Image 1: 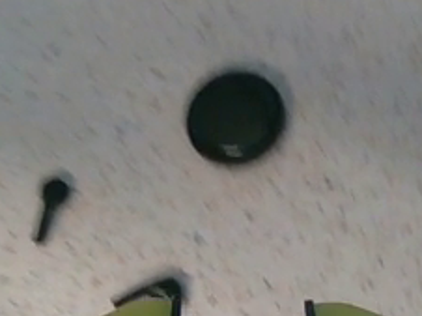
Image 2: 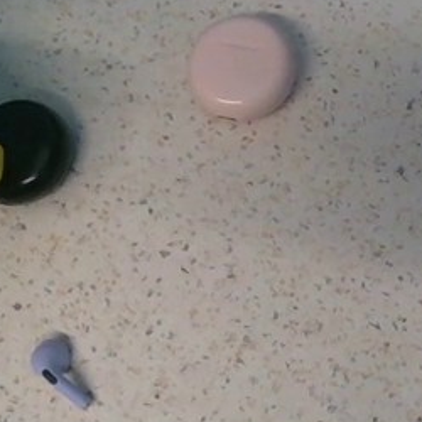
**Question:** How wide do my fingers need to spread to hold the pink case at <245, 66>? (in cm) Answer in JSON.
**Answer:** {"value_cm": 4.9}

